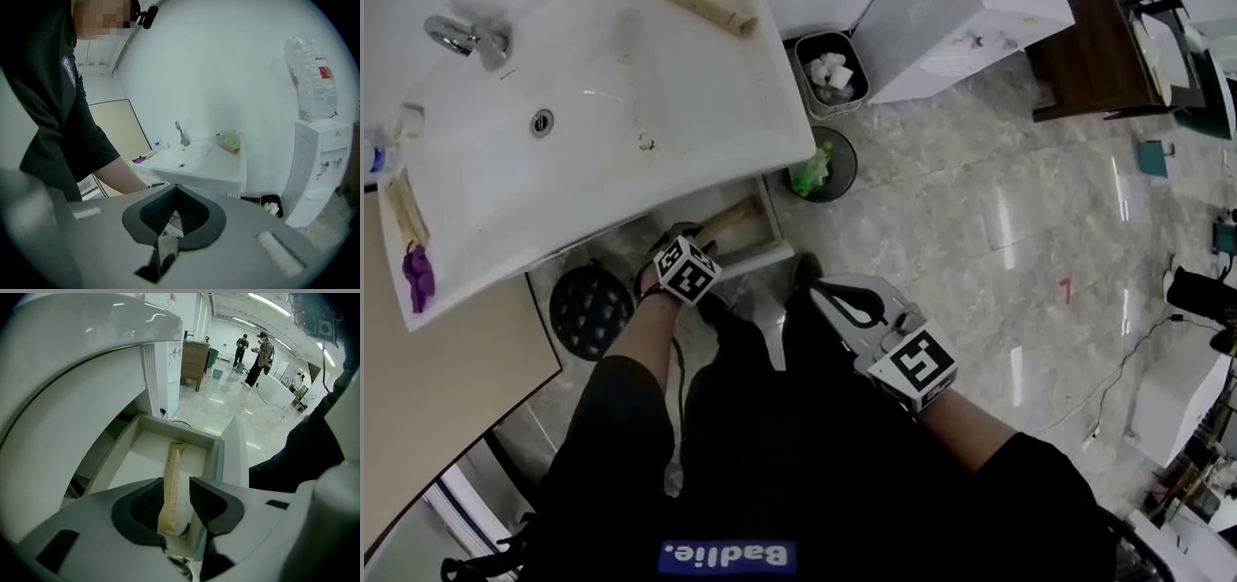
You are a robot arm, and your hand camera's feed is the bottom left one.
(1) If I'm looking through this camera, how far away is the spot at (162,469)?
Solution: 222 mm
(2) Camera-to-spot at (162,411) range?
Solution: 810 mm
(3) Which lies at a shorter distance from the camera: the drawer at pixel (131,454) or the spot at (124,394)?
Solution: The spot at (124,394)
(4) Out of the spot at (210,459) and the spot at (192,356), which is closer in?
Solution: The spot at (210,459)
(5) I need the actual distance from the drawer at pixel (131,454) to the spot at (125,438), not the on-screen one.
Solution: 51 mm
(6) What's the depth to the tan packet at pixel (172,467)?
Solution: 212 mm
(7) Where along the depth axis is the spot at (125,438), counting from the camera?
Solution: 204 mm
